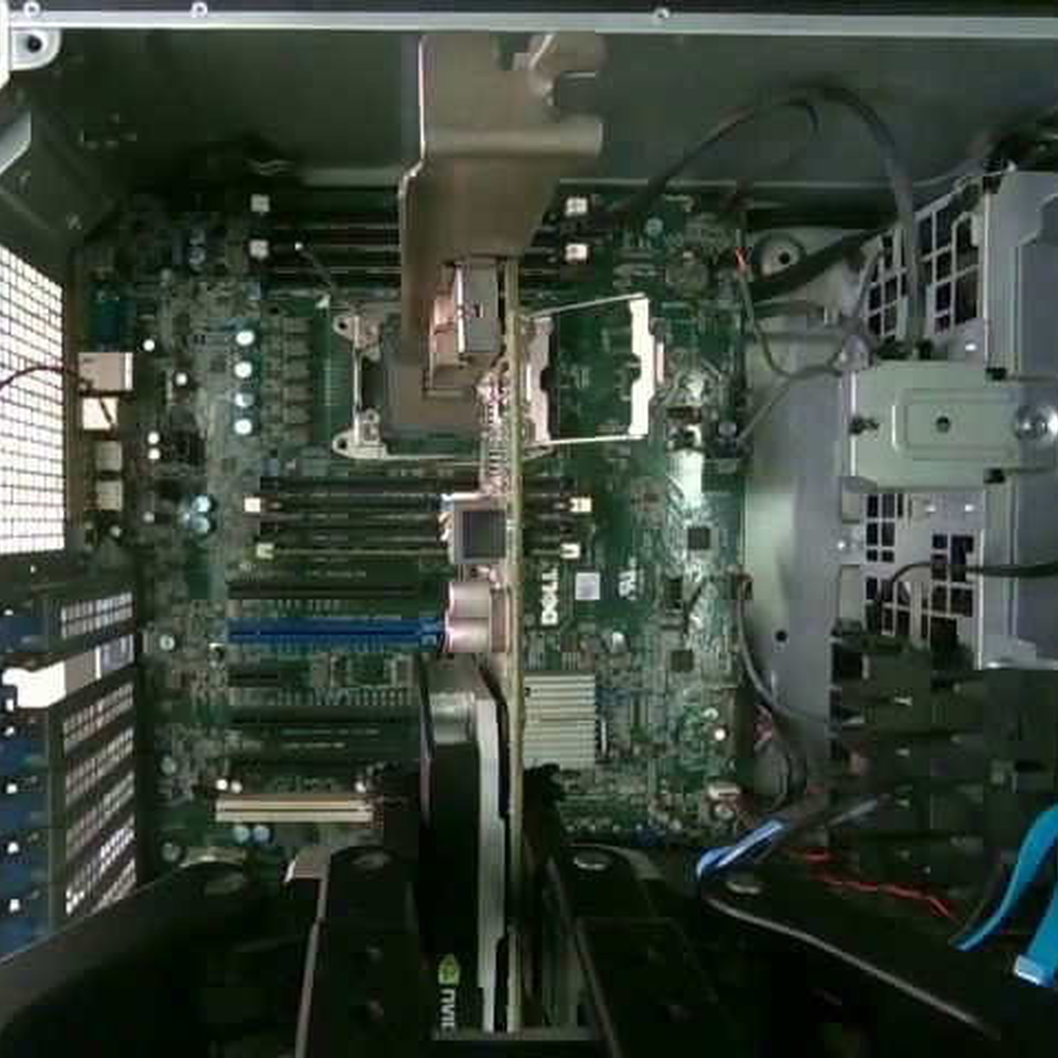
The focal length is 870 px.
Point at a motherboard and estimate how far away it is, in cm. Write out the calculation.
Pixel: (298, 505)
Endpoints: (111, 531), (742, 524)
Span in pixels = √((742 − 111)² + (531 − 524)²) = 631 px
Actual span ≈ 29.3 cm
Distance from the camera = focal length × actual span / span in pixels = 870 × 29.3 / 631 = 40.4 cm
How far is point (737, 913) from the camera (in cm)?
9.6
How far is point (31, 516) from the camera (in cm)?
33.4
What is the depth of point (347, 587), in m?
0.406
